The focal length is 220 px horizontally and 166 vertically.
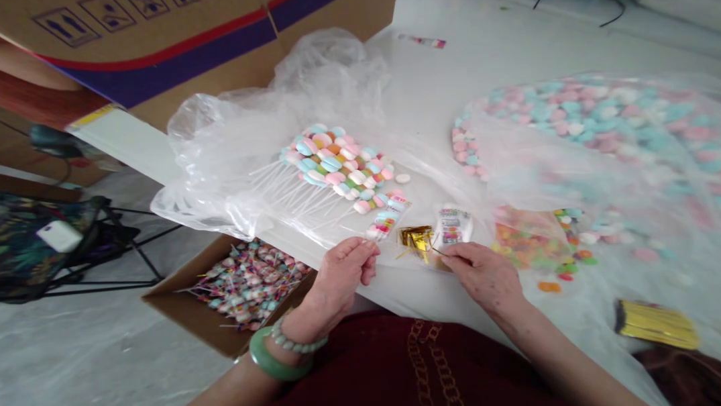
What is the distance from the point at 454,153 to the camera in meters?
0.406

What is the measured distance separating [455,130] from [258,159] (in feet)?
1.228

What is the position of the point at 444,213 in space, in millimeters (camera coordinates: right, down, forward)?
(146, 24, 358)

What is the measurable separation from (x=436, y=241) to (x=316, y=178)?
0.760 feet

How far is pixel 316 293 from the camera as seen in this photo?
23.6cm

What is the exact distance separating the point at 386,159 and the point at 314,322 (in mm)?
329

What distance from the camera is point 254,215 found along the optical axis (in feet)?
1.037

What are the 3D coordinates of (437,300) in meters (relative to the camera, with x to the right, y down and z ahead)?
(0.114, 0.192, 0.310)

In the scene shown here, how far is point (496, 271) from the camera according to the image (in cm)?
23.0

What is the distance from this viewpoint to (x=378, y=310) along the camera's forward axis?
0.323 meters

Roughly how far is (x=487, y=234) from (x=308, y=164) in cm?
32.2

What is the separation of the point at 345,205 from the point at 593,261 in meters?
0.413

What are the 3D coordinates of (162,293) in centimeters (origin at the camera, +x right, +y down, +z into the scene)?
(-50.7, 31.1, 61.8)

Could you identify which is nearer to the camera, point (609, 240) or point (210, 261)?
point (609, 240)

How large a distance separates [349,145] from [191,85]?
29.4cm

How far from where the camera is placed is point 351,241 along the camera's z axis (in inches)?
11.45

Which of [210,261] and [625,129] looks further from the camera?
[210,261]

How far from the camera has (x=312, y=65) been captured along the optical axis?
39.7cm

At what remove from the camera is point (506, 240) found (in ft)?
1.078

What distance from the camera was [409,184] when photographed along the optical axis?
0.389m
